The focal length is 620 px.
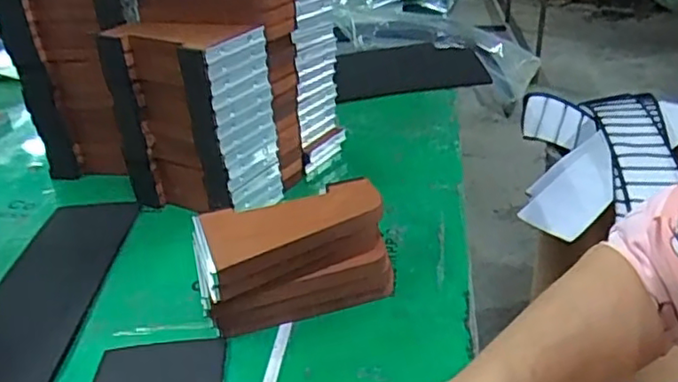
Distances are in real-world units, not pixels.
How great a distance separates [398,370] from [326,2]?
42.4 cm

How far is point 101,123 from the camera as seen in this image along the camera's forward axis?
0.77 m

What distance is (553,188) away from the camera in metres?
1.04

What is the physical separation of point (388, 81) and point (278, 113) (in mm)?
383

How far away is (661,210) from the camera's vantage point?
0.33 meters

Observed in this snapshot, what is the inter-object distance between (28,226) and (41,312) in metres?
0.18

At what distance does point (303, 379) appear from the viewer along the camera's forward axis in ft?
1.52

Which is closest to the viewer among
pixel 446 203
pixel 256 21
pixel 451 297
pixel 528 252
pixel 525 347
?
pixel 525 347

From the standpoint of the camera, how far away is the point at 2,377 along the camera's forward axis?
48.9cm

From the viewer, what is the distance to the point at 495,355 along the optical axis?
0.29 metres

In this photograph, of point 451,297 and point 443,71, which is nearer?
point 451,297

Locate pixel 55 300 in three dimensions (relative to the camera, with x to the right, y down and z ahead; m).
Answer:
(-0.260, 0.100, 0.568)

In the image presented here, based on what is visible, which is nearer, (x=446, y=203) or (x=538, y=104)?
(x=446, y=203)

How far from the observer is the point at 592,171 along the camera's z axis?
105.8 centimetres

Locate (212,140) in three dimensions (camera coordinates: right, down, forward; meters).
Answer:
(-0.121, -0.048, 0.593)

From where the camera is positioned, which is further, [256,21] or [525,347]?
[256,21]

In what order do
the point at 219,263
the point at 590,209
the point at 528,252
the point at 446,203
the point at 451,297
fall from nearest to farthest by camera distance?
the point at 219,263 < the point at 451,297 < the point at 446,203 < the point at 590,209 < the point at 528,252

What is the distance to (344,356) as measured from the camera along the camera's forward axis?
0.49m

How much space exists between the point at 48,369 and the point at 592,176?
2.884 feet

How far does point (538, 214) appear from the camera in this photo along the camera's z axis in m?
0.99

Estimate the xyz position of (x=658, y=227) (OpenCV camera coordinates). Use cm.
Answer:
(17.2, 2.0, 33.5)

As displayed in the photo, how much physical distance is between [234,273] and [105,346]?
14.8 cm

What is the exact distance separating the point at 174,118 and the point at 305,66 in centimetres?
16.1
